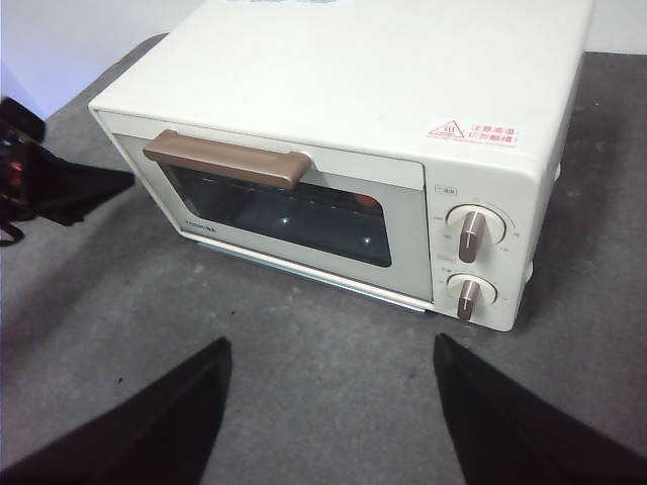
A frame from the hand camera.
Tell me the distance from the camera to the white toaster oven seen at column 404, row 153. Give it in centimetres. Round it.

27 cm

